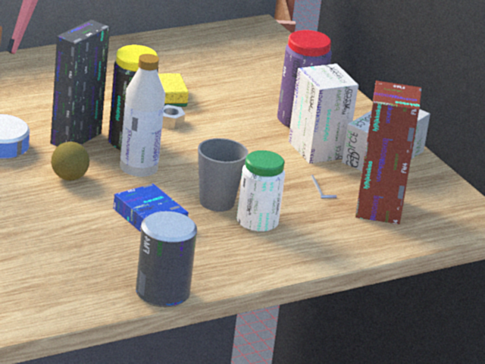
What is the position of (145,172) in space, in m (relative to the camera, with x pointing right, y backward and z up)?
(-0.145, -2.913, 0.014)

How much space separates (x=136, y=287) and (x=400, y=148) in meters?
0.452

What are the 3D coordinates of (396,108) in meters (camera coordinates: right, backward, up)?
(0.219, -2.780, 0.105)

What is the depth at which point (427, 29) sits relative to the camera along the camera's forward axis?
3.248 meters

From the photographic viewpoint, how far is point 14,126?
9.629 ft

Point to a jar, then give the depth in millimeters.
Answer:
(261, 191), 2771 millimeters

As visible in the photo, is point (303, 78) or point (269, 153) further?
point (303, 78)

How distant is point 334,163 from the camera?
301.2 cm

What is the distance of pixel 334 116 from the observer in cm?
297.7

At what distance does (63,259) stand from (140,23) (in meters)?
0.744

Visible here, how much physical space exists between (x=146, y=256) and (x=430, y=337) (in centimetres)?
93.9

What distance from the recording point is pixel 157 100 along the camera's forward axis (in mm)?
2858

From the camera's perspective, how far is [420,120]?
9.911 ft

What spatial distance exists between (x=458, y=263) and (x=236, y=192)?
1.110ft

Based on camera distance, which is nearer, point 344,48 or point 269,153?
point 269,153

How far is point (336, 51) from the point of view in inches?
138.27

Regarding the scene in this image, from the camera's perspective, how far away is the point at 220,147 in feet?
9.391

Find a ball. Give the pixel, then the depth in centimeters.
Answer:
(70, 161), 284.6 centimeters

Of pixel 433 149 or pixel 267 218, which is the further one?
pixel 433 149
